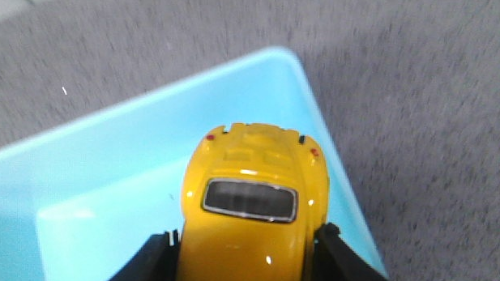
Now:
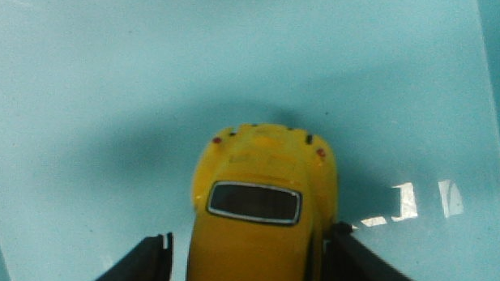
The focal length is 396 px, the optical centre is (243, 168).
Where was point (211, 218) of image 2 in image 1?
moved
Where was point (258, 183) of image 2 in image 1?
moved
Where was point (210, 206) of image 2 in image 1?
moved
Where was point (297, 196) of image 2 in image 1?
moved
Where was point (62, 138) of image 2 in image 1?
out of view
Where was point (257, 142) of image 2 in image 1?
moved
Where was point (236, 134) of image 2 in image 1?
moved
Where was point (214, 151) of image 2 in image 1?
moved
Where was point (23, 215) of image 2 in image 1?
out of view
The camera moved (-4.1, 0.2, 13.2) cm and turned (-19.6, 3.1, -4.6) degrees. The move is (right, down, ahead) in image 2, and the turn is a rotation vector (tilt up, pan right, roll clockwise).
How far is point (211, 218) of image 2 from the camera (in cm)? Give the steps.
In image 1: it moved, so can't triangulate
Depth ≈ 11.4 cm
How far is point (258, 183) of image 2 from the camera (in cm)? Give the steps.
In image 1: it moved, so can't triangulate
Depth ≈ 11.5 cm
